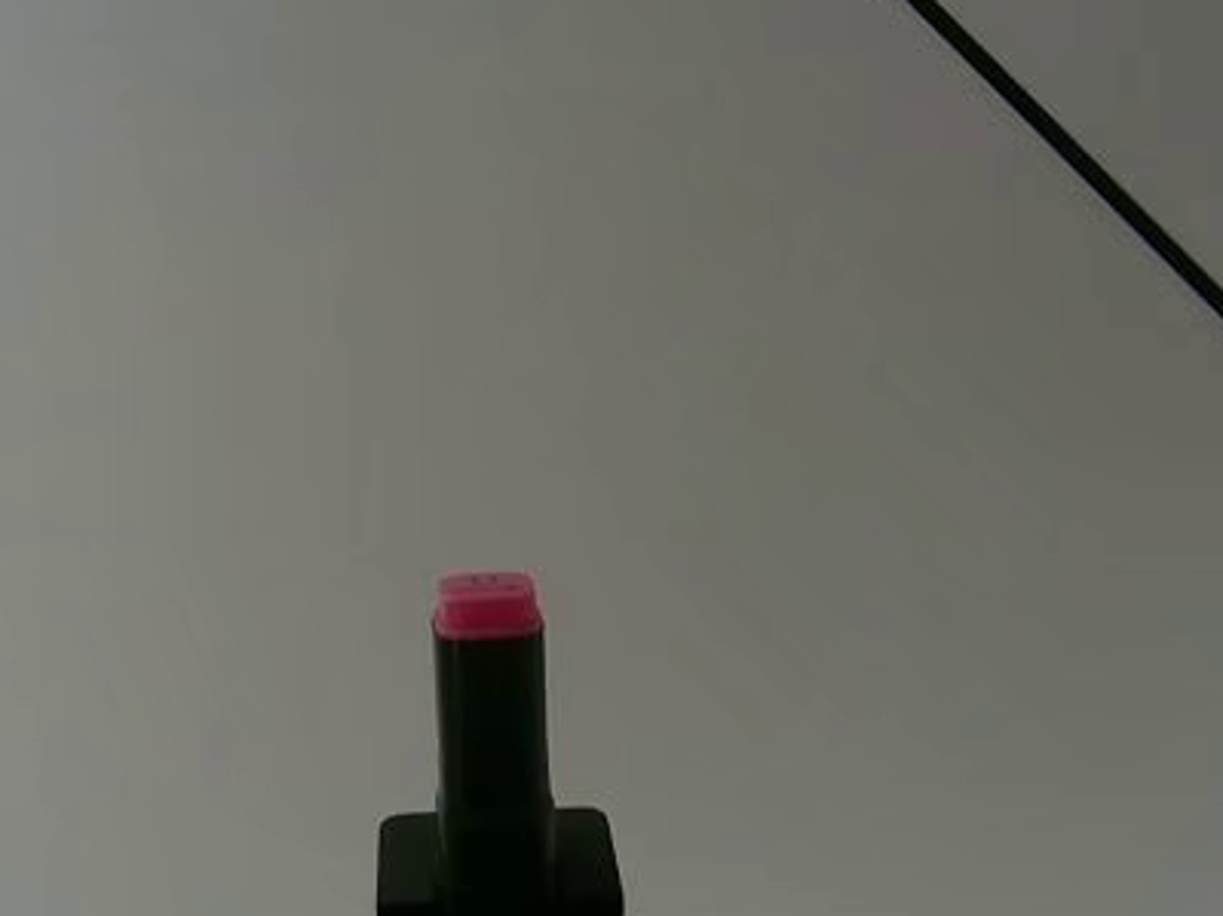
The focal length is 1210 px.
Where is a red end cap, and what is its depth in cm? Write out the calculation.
Location: (482, 601)
Edges: (436, 606), (537, 606)
Size in the image = 537 - 436 = 101 px
Actual size ≈ 1.3 cm
Depth = focal length · actual size / size in the image = 1210 · 1.3 / 101 = 15.6 cm
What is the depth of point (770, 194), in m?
0.301
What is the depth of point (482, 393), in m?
0.347
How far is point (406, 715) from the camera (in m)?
0.402
